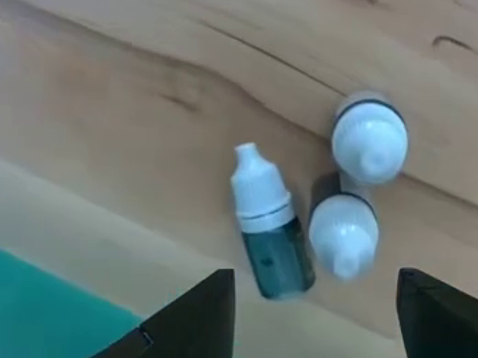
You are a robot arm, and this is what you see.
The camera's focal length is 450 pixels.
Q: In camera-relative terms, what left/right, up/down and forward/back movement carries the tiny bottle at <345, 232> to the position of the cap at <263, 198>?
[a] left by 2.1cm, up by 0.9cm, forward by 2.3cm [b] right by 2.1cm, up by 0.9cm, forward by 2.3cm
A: [a] left by 2.1cm, up by 0.9cm, forward by 2.3cm
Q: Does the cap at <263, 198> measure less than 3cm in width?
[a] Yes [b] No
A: [a] Yes
